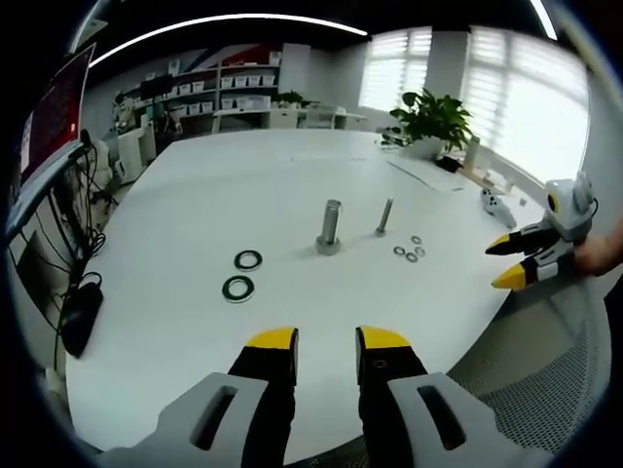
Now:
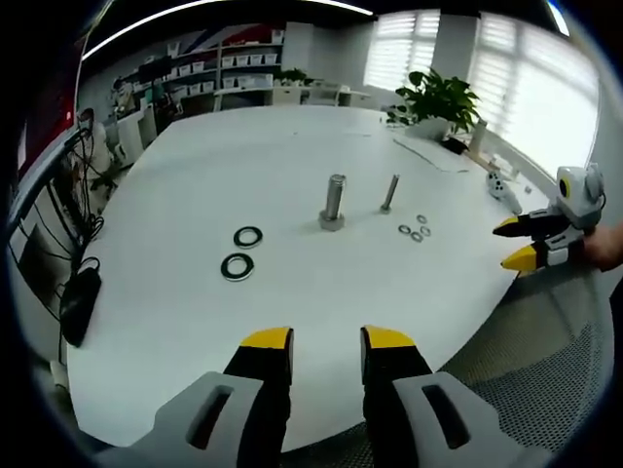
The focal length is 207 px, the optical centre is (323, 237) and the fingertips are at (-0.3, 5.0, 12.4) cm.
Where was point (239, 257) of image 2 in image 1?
[240, 279]
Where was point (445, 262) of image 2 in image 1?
[439, 281]
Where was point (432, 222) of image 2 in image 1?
[427, 243]
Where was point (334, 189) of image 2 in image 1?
[330, 215]
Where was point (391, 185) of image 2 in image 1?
[386, 209]
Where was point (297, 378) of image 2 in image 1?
[301, 383]
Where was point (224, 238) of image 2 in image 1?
[224, 260]
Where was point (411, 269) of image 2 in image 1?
[406, 289]
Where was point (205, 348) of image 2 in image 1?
[206, 364]
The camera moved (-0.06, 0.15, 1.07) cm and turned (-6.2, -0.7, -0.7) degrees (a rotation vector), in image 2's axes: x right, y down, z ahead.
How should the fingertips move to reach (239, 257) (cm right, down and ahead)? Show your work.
In image 1: (240, 279)
Lens distortion: small
Without the rotation = (240, 279) rotated by (6.2, 0.7, 0.7) degrees = (244, 255)
Parallax in x = 244 - 239 = 5 px, too small to triangulate
Depth ≈ 21.1 cm
Right of the camera ≈ -9.1 cm
Down from the camera ≈ 2.2 cm
From the fingertips = (right, down, depth) - fingertips = (-9.1, 2.2, 21.1) - (-0.3, 5.0, 12.4) = (-8.8, -2.8, 8.7) cm
Between the fingers? no
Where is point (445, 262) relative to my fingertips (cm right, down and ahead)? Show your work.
In image 1: (439, 281)
Lens distortion: too large to triangulate
Depth ≈ 24.1 cm
Right of the camera ≈ 16.3 cm
Down from the camera ≈ 3.4 cm
From the fingertips = (right, down, depth) - fingertips = (16.3, 3.4, 24.1) - (-0.3, 5.0, 12.4) = (16.6, -1.6, 11.7) cm
Between the fingers? no
